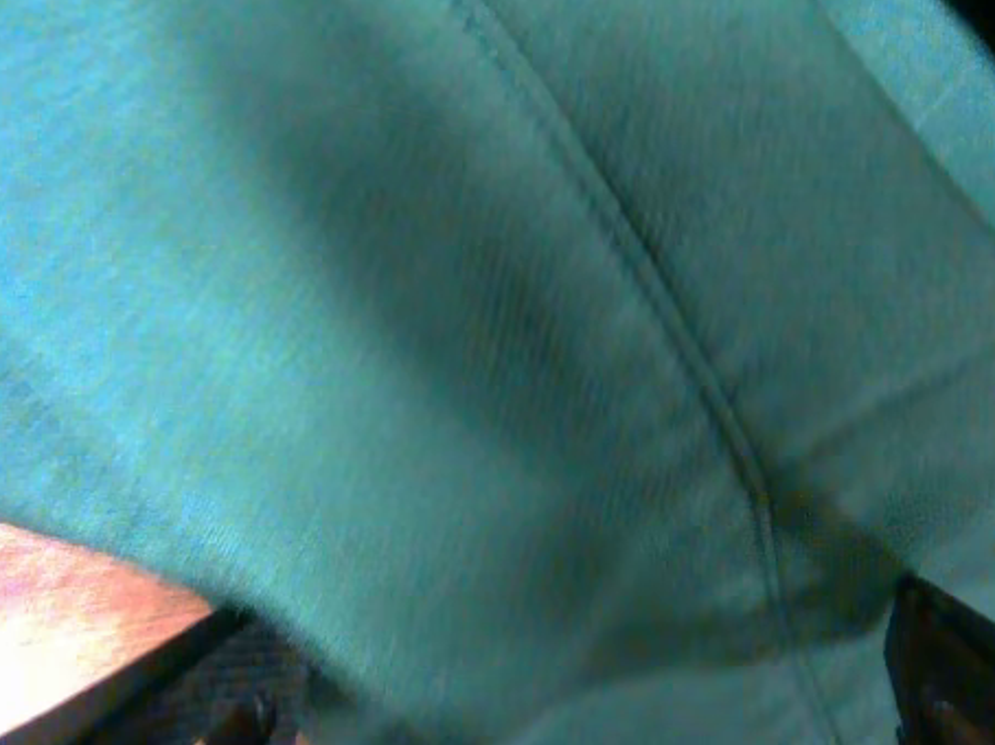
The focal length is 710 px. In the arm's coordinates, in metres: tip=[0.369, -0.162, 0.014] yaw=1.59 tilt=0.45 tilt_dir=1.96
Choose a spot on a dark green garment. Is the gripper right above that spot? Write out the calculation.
Dark green garment: at (478, 314)
Going straight down, the gripper lands at: (593, 608)
Error right in the image ≈ -0.014 m
Error up in the image ≈ 0.041 m
Image right, in the arm's axes = (cos(yaw), sin(yaw)) = (cos(1.59), sin(1.59)) = (-0.019, 1.000)
Image up, in the arm's axes = (-sin(yaw), cos(yaw)) = (-1.000, -0.019)
Move = error right · image right + error up · image up = -0.014 · (-0.019, 1.000) + 0.041 · (-1.000, -0.019) = (-0.041, -0.015) m
Target = tip + move = (0.369, -0.162) + (-0.041, -0.015) = (0.328, -0.177) m
Distance to move = √((-0.041)² + (-0.015)²) = 0.044 m
Lined up (within 0.02 m)? 0.044 ≥ 0.02, so no
